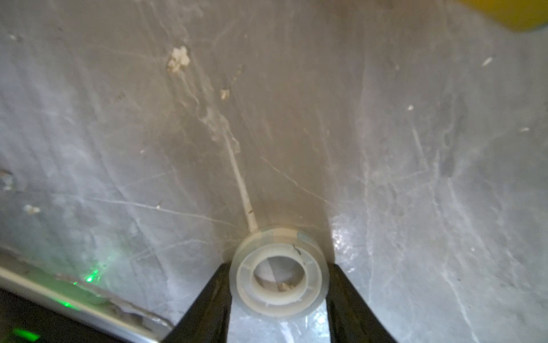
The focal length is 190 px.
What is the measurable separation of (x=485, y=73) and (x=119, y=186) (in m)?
0.156

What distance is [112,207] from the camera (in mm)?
89

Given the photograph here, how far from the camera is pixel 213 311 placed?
0.070 meters

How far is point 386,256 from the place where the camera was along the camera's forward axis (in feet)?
0.311

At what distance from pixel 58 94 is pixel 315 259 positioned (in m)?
0.125

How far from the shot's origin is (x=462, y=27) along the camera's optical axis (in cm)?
6.8

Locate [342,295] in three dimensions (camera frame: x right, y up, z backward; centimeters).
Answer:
(2.5, -4.5, -7.1)

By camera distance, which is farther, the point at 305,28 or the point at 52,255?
the point at 52,255

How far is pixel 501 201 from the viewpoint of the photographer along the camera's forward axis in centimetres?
8.6

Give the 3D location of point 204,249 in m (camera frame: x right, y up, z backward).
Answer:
(-0.035, -0.038, -0.094)

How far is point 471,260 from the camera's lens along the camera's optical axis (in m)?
0.095

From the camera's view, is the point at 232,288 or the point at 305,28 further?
the point at 232,288

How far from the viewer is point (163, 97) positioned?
0.076 meters

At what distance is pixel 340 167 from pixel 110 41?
0.100m

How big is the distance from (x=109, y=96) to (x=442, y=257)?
165 mm

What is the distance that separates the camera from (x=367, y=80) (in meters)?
0.073
